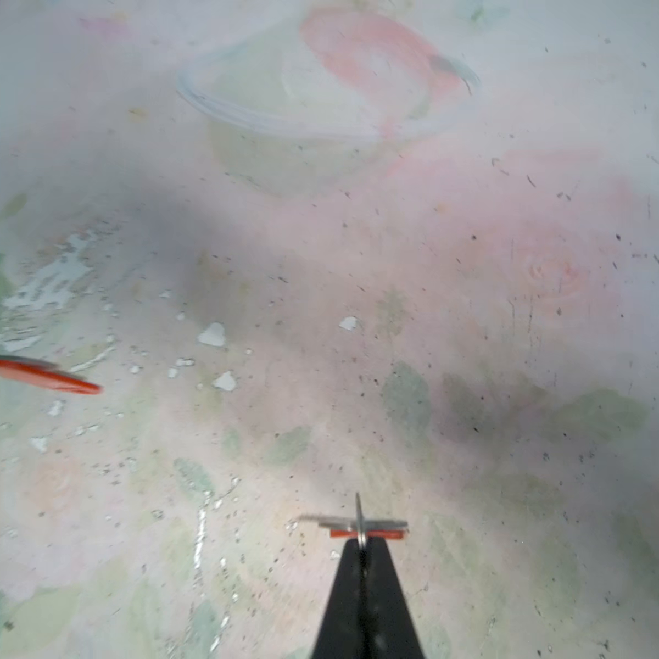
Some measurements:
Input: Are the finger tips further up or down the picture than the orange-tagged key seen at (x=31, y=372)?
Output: Down
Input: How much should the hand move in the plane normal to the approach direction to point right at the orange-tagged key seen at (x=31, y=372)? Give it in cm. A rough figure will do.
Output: Left 25 centimetres; down 6 centimetres
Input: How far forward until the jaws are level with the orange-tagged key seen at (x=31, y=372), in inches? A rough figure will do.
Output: 7 inches
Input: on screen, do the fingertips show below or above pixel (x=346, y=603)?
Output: Above
